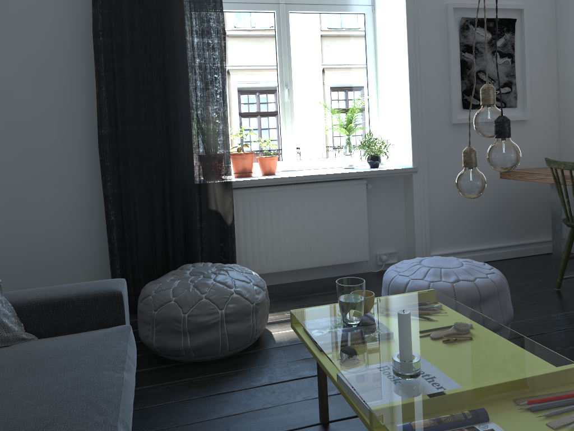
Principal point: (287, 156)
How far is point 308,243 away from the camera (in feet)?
11.4

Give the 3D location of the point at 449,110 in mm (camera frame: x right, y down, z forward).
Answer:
(1222, -343, 3703)

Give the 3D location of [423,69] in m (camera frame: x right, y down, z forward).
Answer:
(1.01, -0.64, 3.64)

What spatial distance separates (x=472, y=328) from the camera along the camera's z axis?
8.02m

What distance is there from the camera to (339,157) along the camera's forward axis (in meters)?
3.99

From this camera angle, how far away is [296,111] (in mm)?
3895

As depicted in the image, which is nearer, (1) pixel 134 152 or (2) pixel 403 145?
(1) pixel 134 152

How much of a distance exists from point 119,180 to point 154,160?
0.24 meters

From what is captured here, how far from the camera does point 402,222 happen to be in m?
3.75

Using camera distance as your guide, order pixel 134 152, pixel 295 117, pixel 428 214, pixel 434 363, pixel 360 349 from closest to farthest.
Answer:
1. pixel 134 152
2. pixel 428 214
3. pixel 295 117
4. pixel 434 363
5. pixel 360 349

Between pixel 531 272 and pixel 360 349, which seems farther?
pixel 360 349

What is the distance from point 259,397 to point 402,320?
3.21ft

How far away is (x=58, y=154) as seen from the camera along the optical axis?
3002mm

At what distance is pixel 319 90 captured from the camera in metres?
3.94

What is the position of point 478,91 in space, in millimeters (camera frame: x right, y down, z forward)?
(1459, -498, 3762)

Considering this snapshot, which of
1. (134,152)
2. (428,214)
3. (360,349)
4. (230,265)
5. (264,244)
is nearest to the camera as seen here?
(230,265)

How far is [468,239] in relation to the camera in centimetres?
377

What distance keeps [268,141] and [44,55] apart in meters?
1.57

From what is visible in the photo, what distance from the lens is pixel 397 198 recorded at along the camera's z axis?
3.73 metres

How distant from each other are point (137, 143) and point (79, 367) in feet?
5.55

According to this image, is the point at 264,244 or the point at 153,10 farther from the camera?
the point at 264,244

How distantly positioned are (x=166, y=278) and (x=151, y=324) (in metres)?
0.27

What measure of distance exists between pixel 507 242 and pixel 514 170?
2.32 ft
